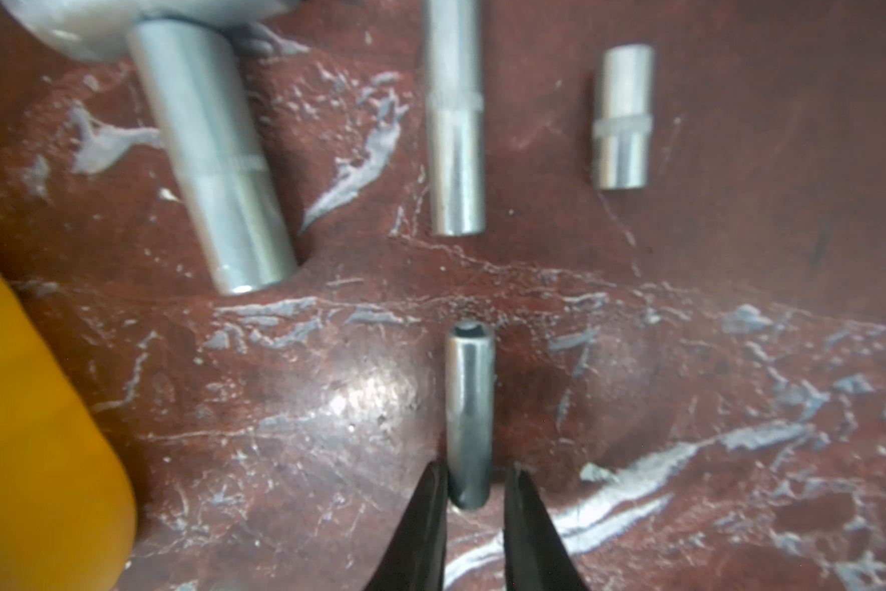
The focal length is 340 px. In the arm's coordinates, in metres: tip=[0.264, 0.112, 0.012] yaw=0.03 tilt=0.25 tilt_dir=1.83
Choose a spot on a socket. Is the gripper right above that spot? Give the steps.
Socket: at (470, 406)
Going straight down, the gripper lands at: (475, 478)
Offset right in the image ≈ -0.001 m
Offset up in the image ≈ 0.023 m
Image right, in the arm's axes = (cos(yaw), sin(yaw)) = (cos(0.03), sin(0.03)) = (1.000, 0.030)
Image up, in the arm's axes = (-sin(yaw), cos(yaw)) = (-0.030, 1.000)
Move = offset right × image right + offset up × image up = -0.001 × (1.000, 0.030) + 0.023 × (-0.030, 1.000) = (-0.002, 0.023) m
Goal = tip + move = (0.264, 0.112) + (-0.002, 0.023) = (0.262, 0.135) m
Length of the move = √((-0.002)² + 0.023²) = 0.023 m
Lined up (within 0.02 m)? 0.023 ≥ 0.02, so no
